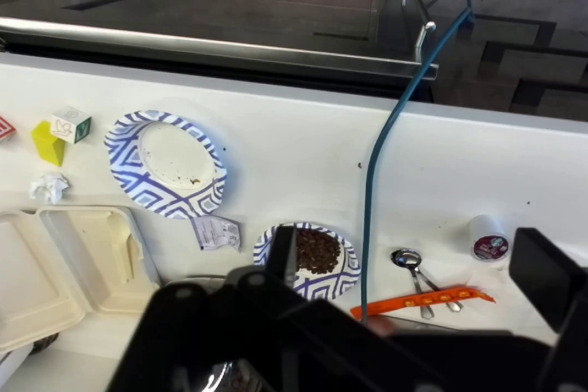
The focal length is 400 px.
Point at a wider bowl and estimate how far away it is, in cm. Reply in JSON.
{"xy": [131, 159], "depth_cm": 51.8}
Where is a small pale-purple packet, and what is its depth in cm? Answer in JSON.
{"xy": [216, 232], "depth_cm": 58.9}
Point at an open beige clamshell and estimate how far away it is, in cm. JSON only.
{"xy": [21, 270], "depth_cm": 63.6}
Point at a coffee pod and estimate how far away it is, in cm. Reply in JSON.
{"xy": [485, 237], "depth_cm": 48.1}
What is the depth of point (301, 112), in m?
0.469
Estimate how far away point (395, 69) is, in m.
0.489
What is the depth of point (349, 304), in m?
0.641
